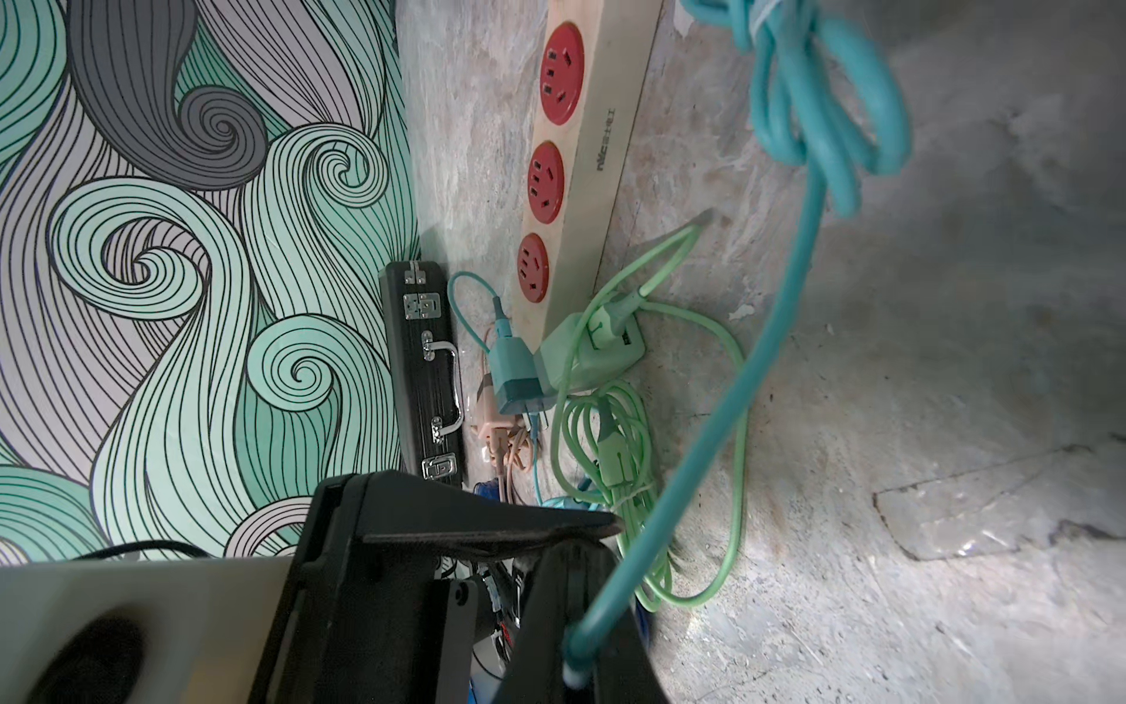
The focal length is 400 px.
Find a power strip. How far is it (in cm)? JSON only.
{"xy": [600, 33], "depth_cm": 16.0}
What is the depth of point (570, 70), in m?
0.175
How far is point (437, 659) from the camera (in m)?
0.144
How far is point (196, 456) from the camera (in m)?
0.559
